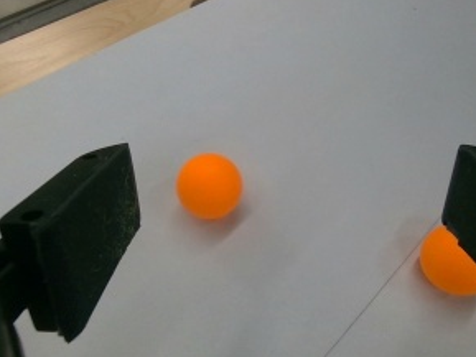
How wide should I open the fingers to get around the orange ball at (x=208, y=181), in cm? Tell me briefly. Somewhere near 3.7 centimeters.
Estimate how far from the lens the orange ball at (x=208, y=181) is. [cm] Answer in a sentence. The depth is 20.3 centimeters.
